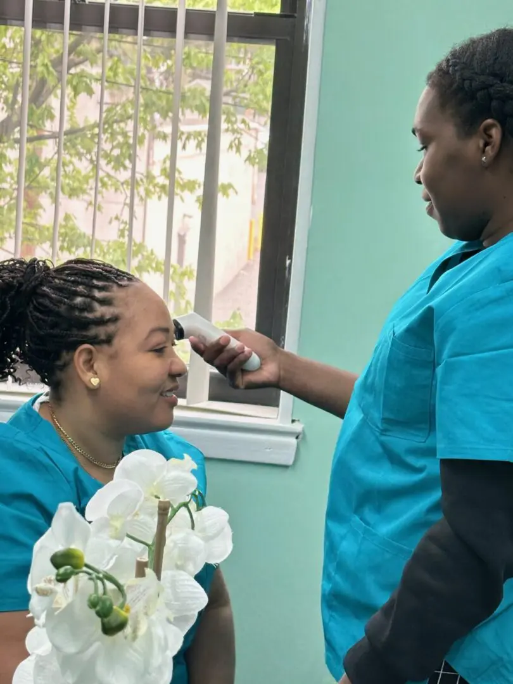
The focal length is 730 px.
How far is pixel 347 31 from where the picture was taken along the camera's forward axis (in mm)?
1438

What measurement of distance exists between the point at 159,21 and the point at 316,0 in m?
0.35

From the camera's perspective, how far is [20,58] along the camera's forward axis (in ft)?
5.20

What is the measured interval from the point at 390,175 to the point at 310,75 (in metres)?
0.25

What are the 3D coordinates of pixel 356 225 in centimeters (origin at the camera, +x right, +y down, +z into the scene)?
(20, -24, 148)

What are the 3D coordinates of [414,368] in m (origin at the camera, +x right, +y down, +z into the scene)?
(0.17, 0.03, 0.81)

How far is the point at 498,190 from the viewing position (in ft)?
2.54

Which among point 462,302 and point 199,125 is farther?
point 199,125

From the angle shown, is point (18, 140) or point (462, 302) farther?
point (18, 140)

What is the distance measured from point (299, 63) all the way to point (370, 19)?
19 cm

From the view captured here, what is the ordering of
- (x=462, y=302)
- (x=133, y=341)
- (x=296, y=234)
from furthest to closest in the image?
(x=296, y=234) > (x=133, y=341) > (x=462, y=302)

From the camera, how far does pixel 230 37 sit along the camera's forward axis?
5.17 feet

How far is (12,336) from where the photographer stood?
109 centimetres

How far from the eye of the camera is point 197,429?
1.56 metres

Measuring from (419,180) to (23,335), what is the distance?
61 centimetres

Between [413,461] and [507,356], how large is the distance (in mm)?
196

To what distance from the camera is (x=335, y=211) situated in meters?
1.48

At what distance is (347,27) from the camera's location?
4.72ft

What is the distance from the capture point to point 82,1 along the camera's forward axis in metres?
1.56

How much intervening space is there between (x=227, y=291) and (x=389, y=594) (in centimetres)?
92

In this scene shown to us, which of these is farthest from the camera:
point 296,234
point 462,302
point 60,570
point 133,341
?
point 296,234

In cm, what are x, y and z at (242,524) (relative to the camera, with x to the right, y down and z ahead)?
(-3, 39, 157)

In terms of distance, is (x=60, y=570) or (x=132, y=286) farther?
(x=132, y=286)
